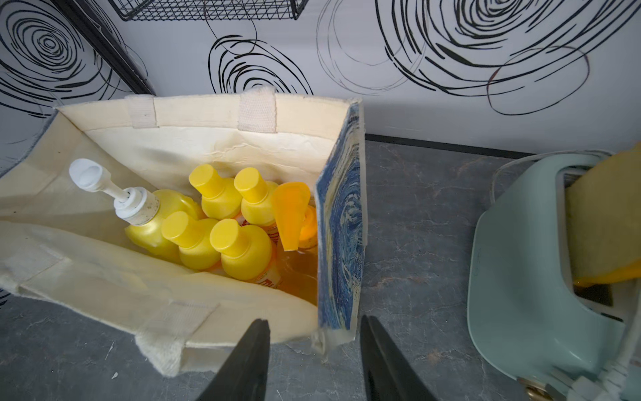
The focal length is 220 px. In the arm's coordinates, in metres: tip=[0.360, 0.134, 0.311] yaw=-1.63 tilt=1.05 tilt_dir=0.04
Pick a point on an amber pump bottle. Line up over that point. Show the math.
Amber pump bottle: pixel (295, 222)
Going straight down, the gripper lands at: (347, 348)
Offset right in the image ≈ -0.021 m
Offset up in the image ≈ 0.067 m
Image right, in the arm's axes = (cos(yaw), sin(yaw)) = (cos(-1.63), sin(-1.63)) = (-0.059, -0.998)
Image up, in the arm's axes = (-sin(yaw), cos(yaw)) = (0.998, -0.059)
Move = offset right × image right + offset up × image up = -0.021 × (-0.059, -0.998) + 0.067 × (0.998, -0.059) = (0.068, 0.017) m
New position = tip + move = (0.360, 0.134) + (0.068, 0.017) = (0.428, 0.151) m
Distance to move = √(0.068² + 0.017²) = 0.070 m
Already lined up (within 0.02 m)? 0.070 ≥ 0.02, so no
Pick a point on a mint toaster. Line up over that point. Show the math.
Mint toaster: pixel (537, 278)
Going straight down, the gripper lands at: (347, 348)
Offset right in the image ≈ 0.188 m
Offset up in the image ≈ 0.048 m
Image right, in the arm's axes = (cos(yaw), sin(yaw)) = (cos(-1.63), sin(-1.63)) = (-0.059, -0.998)
Image up, in the arm's axes = (-sin(yaw), cos(yaw)) = (0.998, -0.059)
Move = offset right × image right + offset up × image up = 0.188 × (-0.059, -0.998) + 0.048 × (0.998, -0.059) = (0.037, -0.190) m
New position = tip + move = (0.360, 0.134) + (0.037, -0.190) = (0.397, -0.056) m
Distance to move = √(0.037² + (-0.190)²) = 0.194 m
Already lined up (within 0.02 m)? 0.194 ≥ 0.02, so no
